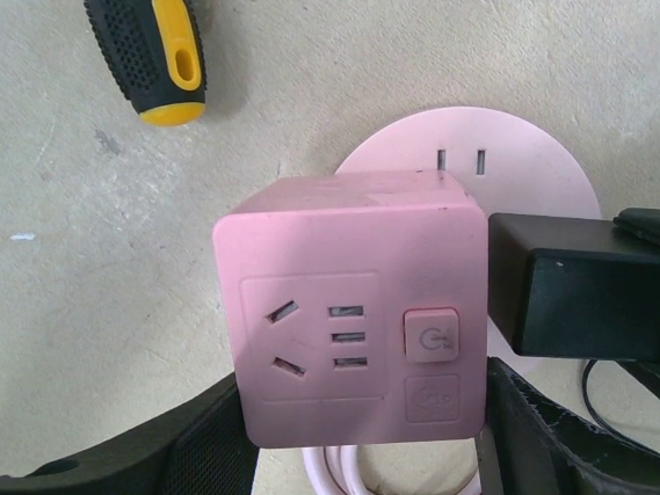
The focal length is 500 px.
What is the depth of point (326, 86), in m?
0.177
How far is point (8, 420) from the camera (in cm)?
21.9
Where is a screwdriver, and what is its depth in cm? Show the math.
Pixel: (153, 58)
Edge pixels: (110, 71), (199, 38)
Span in the image = √((199 - 110)² + (71 - 38)²) = 95 px
True span ≈ 2.8 cm
Distance = focal length × true span / span in the image = 500 × 2.8 / 95 = 14.7 cm
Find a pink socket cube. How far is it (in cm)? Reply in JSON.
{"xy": [353, 301], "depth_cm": 10.6}
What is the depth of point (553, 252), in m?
0.123
